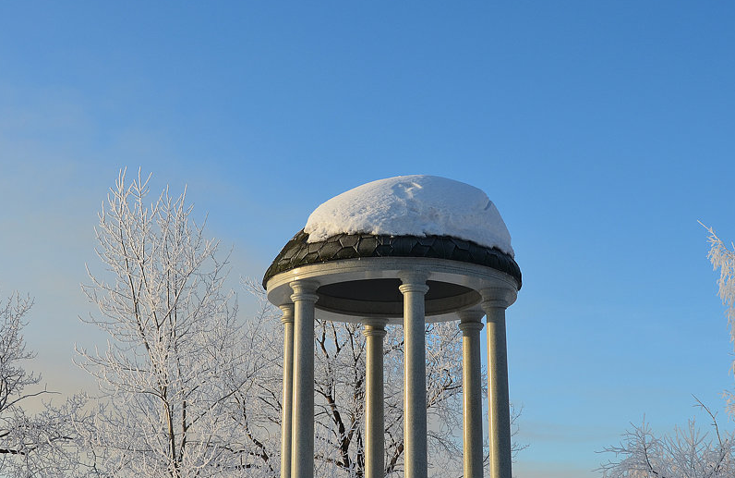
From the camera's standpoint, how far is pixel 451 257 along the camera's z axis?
38.7ft

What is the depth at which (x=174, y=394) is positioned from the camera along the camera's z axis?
18462 millimetres

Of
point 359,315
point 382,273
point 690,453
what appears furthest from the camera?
point 690,453

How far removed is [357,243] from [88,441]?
10702 mm

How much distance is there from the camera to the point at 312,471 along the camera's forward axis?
11.9 metres

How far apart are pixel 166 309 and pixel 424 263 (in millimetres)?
9245

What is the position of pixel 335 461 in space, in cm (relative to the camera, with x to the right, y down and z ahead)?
(-77, 535, 2093)

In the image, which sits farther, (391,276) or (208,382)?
(208,382)

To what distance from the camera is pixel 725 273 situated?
21517 mm

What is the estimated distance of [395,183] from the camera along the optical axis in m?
12.7

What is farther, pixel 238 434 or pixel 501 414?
pixel 238 434

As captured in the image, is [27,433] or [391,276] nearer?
[391,276]

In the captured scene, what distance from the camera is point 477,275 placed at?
12.0 meters

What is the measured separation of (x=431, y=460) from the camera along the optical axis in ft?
72.9

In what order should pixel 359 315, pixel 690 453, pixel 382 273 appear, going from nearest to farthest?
1. pixel 382 273
2. pixel 359 315
3. pixel 690 453

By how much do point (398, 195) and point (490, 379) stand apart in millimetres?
2925

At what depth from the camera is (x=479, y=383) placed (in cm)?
1330

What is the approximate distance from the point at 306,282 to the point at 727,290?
1320cm

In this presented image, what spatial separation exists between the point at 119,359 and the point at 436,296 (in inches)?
318

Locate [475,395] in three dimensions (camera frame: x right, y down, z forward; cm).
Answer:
(164, 236, 1319)

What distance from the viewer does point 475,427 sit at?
13.0m

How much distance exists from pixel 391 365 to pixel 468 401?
8793 millimetres

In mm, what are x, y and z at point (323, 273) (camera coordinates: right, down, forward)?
(-601, 471, 12002)
